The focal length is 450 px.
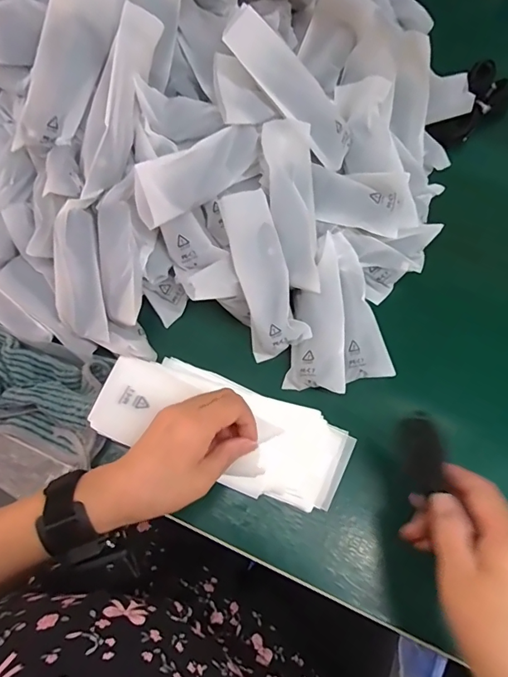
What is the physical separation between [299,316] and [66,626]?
0.996ft

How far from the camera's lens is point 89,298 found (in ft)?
1.313

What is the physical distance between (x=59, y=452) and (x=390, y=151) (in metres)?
0.427

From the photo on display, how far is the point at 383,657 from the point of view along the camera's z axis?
444mm

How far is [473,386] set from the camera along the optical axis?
0.624 meters

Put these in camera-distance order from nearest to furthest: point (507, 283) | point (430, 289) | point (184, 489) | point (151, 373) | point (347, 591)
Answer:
point (184, 489), point (347, 591), point (151, 373), point (507, 283), point (430, 289)

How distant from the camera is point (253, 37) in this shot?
0.365m

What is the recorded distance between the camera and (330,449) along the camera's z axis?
1.301 feet

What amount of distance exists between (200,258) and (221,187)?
66mm

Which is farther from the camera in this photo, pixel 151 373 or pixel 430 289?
pixel 430 289

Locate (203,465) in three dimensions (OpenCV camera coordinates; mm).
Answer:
(-38, 96, 338)

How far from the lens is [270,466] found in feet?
1.260

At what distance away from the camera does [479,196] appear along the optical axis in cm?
60.8

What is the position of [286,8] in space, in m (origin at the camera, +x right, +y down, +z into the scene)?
(0.033, -0.333, 0.451)

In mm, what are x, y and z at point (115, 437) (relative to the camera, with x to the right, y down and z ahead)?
(-120, 86, 386)

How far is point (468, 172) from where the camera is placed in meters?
0.605

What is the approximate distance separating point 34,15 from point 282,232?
279 mm

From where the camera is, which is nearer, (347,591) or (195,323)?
(347,591)

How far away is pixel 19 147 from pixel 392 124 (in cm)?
36.7

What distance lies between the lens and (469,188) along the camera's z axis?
2.013ft

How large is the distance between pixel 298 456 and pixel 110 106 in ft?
1.104

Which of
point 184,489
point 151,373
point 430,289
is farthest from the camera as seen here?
point 430,289
